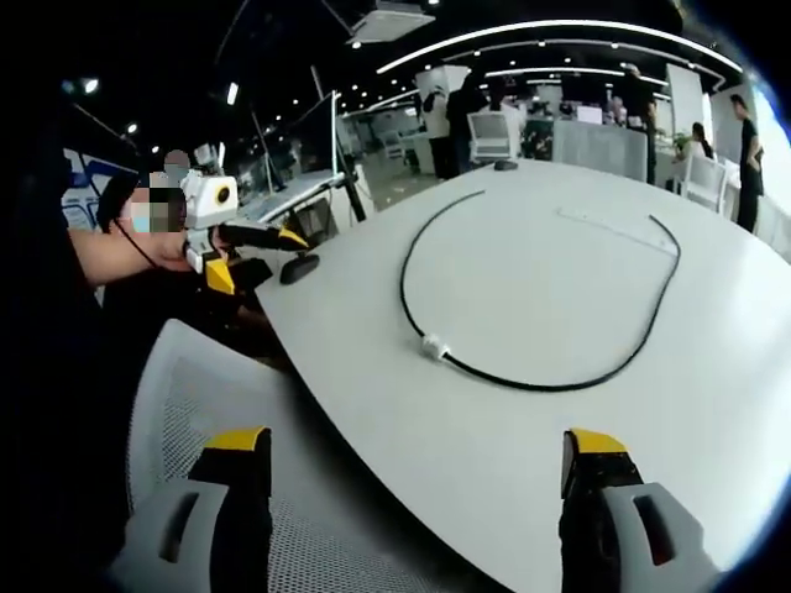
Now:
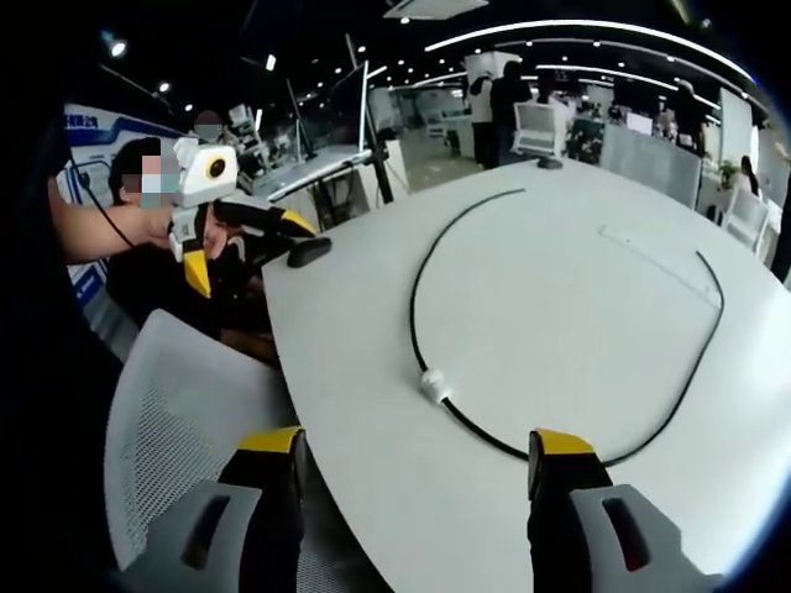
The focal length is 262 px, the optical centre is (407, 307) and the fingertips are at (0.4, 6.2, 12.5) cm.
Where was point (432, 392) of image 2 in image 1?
[433, 352]
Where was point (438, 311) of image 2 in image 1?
[425, 293]
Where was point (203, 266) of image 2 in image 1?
[225, 270]
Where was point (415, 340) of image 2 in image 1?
[410, 316]
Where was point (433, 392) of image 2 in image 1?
[434, 351]
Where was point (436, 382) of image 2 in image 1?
[434, 342]
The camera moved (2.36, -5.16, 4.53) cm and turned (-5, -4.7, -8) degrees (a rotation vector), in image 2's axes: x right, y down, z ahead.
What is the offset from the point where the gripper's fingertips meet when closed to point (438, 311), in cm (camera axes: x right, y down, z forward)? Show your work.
In image 1: (425, 293)
Lens distortion: small
With the camera's turn undone = (425, 293) rotated by (5, 4.7, 8) degrees = (450, 274)
Disparity in y = 274 − 311 = -37 px
Pixels from centre = 274 − 307 = -33 px
Depth = (focal length × move down − pixels from centre × move ahead) ÷ disparity = (262 × (-5.16) − (-33) × 4.53) ÷ (-37) = (-1351.92 − (-149.49)) ÷ (-37) = -1202.43 ÷ (-37) = 32.5 cm
Right of the camera = (x − centre x) × depth ÷ focal length = (438 − 407) × 32.5 ÷ 262 = 3.8 cm
Down from the camera = (y − centre y) × depth ÷ focal length = (311 − 307) × 32.5 ÷ 262 = 0.5 cm
Offset = (right, down, depth) − fingertips = (3.8, 0.5, 32.5) − (0.4, 6.2, 12.5) = (3.4, -5.7, 20.0) cm
Would the fingertips close on that exact spot? no
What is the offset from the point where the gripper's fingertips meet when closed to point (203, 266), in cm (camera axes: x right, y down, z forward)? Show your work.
In image 1: (225, 270)
Lens distortion: too large to triangulate
Depth by eye ≈ 18.8 cm
Right of the camera ≈ -19.1 cm
Down from the camera ≈ -3.9 cm
Offset = (right, down, depth) − fingertips = (-19.1, -3.9, 18.8) − (0.4, 6.2, 12.5) = (-19.5, -10.1, 6.3) cm
Would the fingertips close on that exact spot? no
